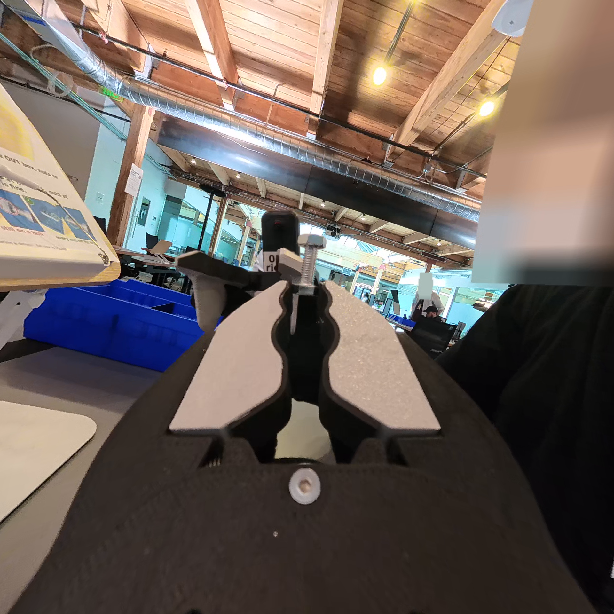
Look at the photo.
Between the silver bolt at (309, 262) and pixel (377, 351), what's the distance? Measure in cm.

6.6

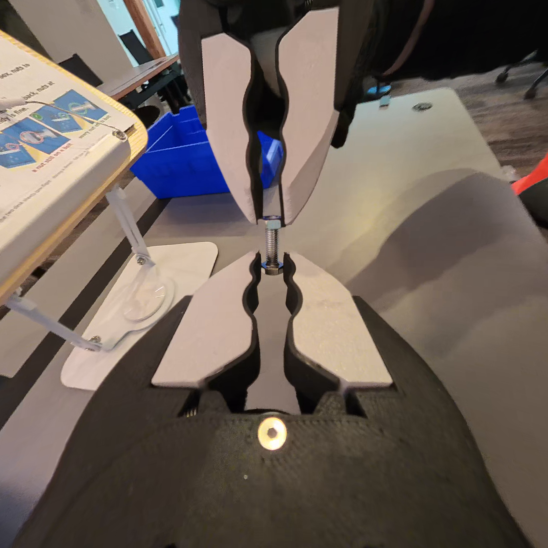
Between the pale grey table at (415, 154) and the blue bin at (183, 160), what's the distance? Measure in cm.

39.7

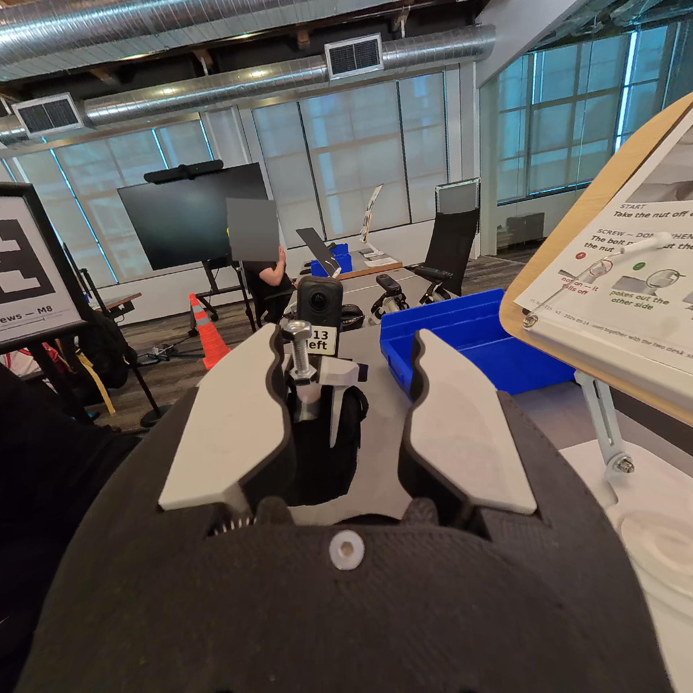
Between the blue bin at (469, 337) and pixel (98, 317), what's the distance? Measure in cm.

188.6

